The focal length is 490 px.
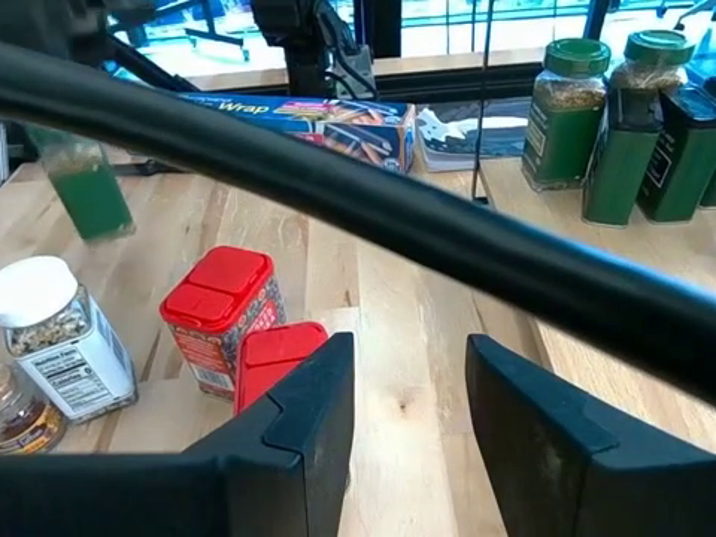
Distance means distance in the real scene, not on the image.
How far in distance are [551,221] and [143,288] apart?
33.7 cm

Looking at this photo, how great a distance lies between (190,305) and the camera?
278mm

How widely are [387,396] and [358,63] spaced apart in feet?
1.60

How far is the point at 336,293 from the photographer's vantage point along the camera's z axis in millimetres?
391

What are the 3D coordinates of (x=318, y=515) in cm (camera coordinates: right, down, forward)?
(-0.6, 3.5, 6.8)

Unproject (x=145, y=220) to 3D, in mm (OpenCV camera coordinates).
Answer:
(-213, -49, 487)

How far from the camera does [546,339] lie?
0.945 feet

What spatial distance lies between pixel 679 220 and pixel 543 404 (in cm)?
36.1

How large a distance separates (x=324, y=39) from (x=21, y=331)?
1.525 ft

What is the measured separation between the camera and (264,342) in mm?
252

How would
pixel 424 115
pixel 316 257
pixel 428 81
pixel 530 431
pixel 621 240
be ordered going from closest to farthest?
pixel 530 431 → pixel 621 240 → pixel 316 257 → pixel 424 115 → pixel 428 81

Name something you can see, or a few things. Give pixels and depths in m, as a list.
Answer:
- shelf (657, 246): 0.340 m

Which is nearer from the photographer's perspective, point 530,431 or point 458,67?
point 530,431

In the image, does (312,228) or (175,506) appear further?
(312,228)

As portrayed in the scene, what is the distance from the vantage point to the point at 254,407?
70 millimetres

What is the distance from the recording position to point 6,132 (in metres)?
0.60

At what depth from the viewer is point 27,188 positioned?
21.72 inches

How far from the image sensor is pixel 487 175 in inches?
16.49
